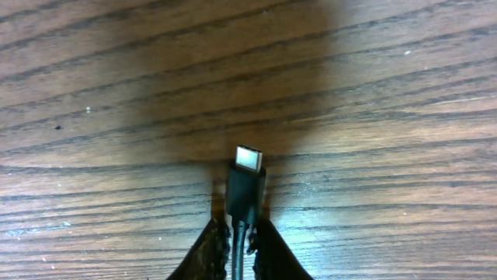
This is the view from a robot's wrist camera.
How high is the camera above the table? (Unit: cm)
The camera is at 7.2cm.
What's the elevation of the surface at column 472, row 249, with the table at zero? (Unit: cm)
Its height is 0.0cm.
